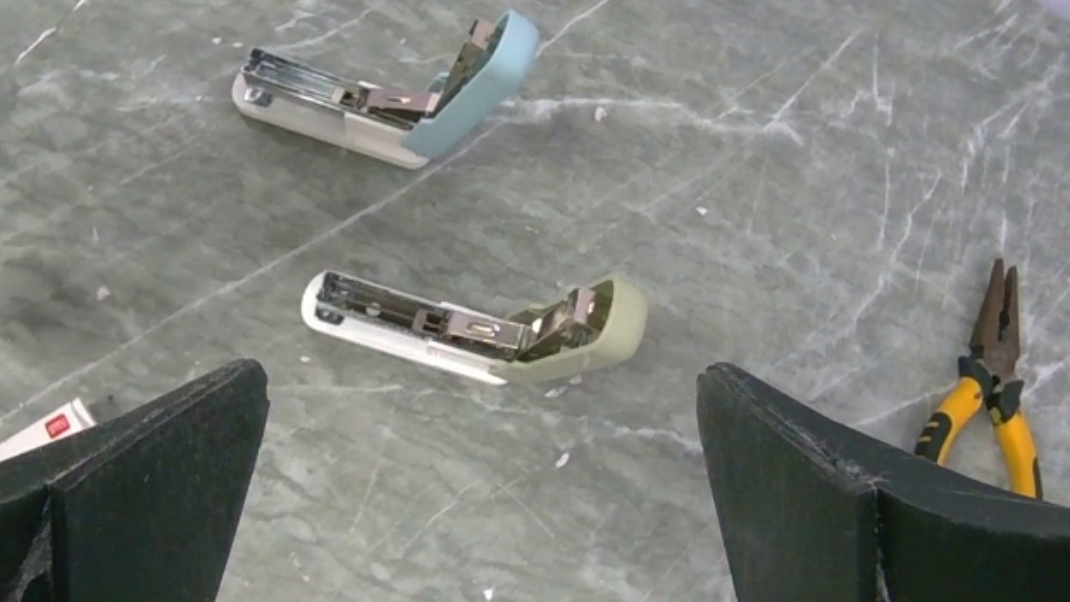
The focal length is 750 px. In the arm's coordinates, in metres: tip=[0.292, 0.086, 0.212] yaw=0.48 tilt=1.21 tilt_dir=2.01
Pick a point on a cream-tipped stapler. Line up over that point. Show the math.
Cream-tipped stapler: pixel (574, 335)
Where the gripper would land: (441, 473)
Offset right in the picture ≈ 0.044 m
Offset up in the picture ≈ 0.041 m
Picture right, in the arm's axes = (cos(yaw), sin(yaw)) = (cos(0.48), sin(0.48)) = (0.887, 0.462)
Picture up, in the arm's axes = (-sin(yaw), cos(yaw)) = (-0.462, 0.887)
Move = offset right × picture right + offset up × picture up = 0.044 × (0.887, 0.462) + 0.041 × (-0.462, 0.887) = (0.020, 0.057) m
Goal = tip + move = (0.292, 0.086) + (0.020, 0.057) = (0.312, 0.143) m
Length of the move = √(0.020² + 0.057²) = 0.060 m
Lined up before moving (within 0.02 m)? 0.060 ≥ 0.02, so no
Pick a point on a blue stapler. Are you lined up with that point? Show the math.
Blue stapler: pixel (397, 125)
Where the gripper would land: (441, 473)
Offset right in the picture ≈ -0.028 m
Offset up in the picture ≈ 0.161 m
Picture right, in the arm's axes = (cos(yaw), sin(yaw)) = (cos(0.48), sin(0.48)) = (0.887, 0.462)
Picture up, in the arm's axes = (-sin(yaw), cos(yaw)) = (-0.462, 0.887)
Move = offset right × picture right + offset up × picture up = -0.028 × (0.887, 0.462) + 0.161 × (-0.462, 0.887) = (-0.099, 0.130) m
Goal = tip + move = (0.292, 0.086) + (-0.099, 0.130) = (0.193, 0.216) m
Length of the move = √((-0.099)² + 0.130²) = 0.163 m
Lined up (within 0.02 m)? 0.163 ≥ 0.02, so no
